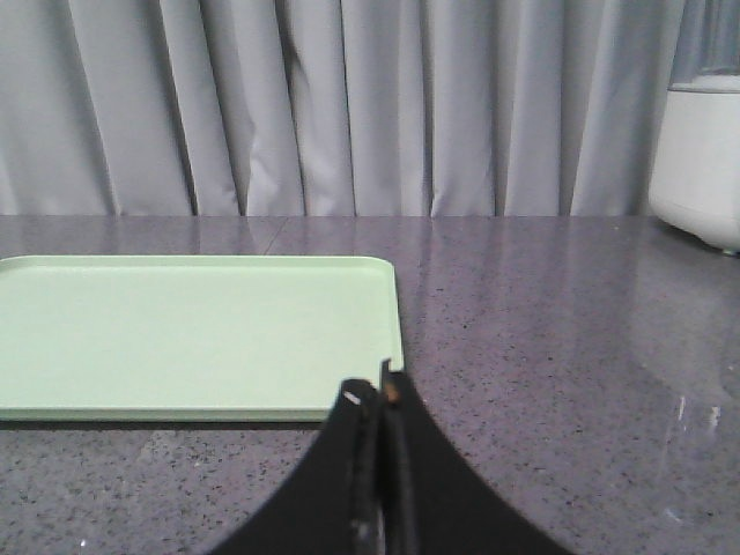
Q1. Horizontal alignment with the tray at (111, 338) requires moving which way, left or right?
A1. Left.

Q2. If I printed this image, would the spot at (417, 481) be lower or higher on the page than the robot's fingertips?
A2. Lower.

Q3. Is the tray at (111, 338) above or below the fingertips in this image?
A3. Above.

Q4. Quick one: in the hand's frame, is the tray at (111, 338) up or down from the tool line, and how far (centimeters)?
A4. Down: 12.0cm.

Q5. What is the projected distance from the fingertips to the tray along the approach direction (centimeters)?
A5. 26.0cm.

